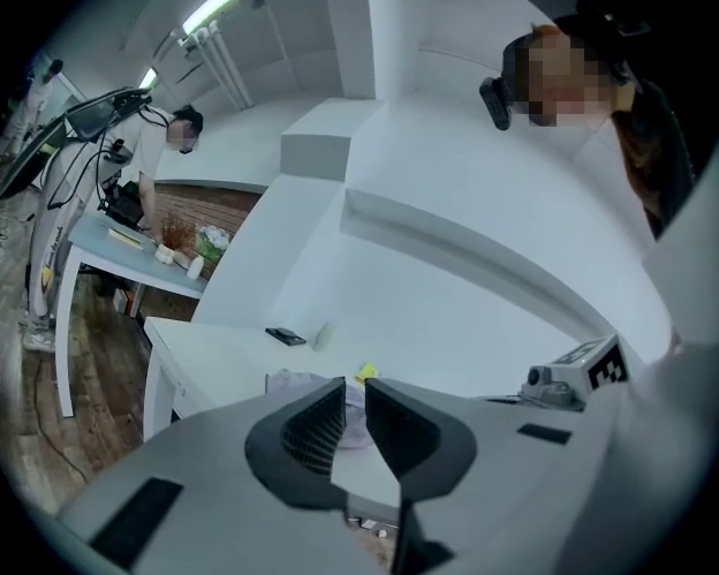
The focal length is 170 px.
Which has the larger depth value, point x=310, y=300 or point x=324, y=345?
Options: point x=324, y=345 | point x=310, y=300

point x=310, y=300

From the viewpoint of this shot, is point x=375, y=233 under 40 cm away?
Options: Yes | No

No

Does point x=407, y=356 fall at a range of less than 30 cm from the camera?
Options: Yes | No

No

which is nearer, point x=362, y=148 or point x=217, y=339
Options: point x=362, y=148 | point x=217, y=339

point x=217, y=339

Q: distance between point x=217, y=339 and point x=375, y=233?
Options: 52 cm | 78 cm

78 cm

